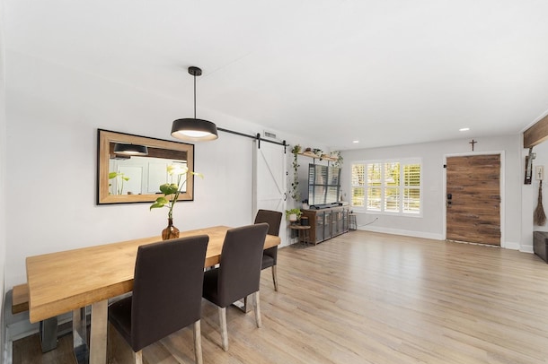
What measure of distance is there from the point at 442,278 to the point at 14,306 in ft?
15.5

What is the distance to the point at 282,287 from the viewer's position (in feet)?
9.95

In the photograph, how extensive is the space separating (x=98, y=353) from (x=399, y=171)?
6976mm

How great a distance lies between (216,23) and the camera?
5.47ft

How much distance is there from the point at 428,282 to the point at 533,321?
1009 mm

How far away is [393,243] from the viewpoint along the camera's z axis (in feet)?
17.6

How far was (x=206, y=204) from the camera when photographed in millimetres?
3447

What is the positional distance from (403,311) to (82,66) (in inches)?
165

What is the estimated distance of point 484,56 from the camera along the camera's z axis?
6.67ft

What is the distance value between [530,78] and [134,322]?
4152mm

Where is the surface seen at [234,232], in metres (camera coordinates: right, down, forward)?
(-0.31, 0.41, 1.84)

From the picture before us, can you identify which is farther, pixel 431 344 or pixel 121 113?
pixel 121 113

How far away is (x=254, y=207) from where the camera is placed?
4.28 m

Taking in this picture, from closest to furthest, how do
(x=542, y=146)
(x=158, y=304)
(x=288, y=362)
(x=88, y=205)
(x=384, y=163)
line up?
1. (x=158, y=304)
2. (x=288, y=362)
3. (x=88, y=205)
4. (x=542, y=146)
5. (x=384, y=163)

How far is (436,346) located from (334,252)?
2695 mm

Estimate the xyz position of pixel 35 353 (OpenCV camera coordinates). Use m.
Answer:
(-1.95, 1.41, 1.84)

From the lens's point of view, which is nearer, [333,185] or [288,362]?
[288,362]

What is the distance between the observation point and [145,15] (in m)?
1.59

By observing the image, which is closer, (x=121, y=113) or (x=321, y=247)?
(x=121, y=113)

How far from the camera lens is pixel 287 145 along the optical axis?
513 cm

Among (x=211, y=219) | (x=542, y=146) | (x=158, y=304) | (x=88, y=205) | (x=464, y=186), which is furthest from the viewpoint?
(x=464, y=186)

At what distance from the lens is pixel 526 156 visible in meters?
4.77

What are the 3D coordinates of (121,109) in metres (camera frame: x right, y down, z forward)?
(-1.74, -0.82, 2.62)
